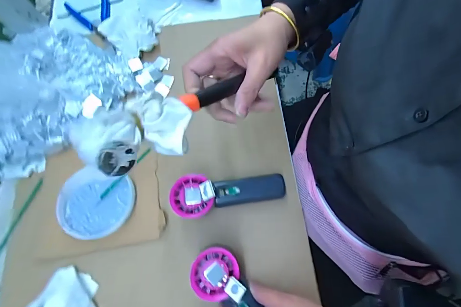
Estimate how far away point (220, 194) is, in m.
0.333
